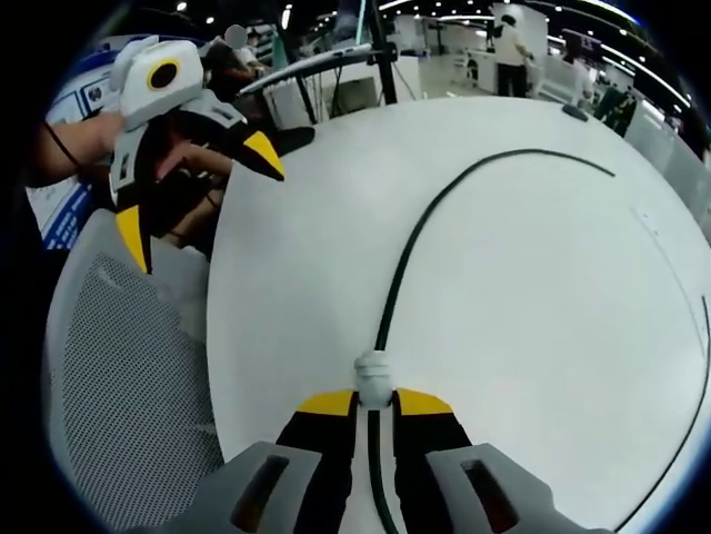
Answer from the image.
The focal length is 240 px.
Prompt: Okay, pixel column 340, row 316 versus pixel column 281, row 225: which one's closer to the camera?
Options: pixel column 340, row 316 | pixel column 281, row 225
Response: pixel column 340, row 316

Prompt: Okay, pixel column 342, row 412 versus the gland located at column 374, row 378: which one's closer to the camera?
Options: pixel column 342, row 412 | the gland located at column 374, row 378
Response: pixel column 342, row 412

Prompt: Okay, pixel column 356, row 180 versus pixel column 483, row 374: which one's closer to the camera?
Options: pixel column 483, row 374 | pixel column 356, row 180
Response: pixel column 483, row 374

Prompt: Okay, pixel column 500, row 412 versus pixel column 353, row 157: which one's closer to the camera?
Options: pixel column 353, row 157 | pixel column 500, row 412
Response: pixel column 500, row 412

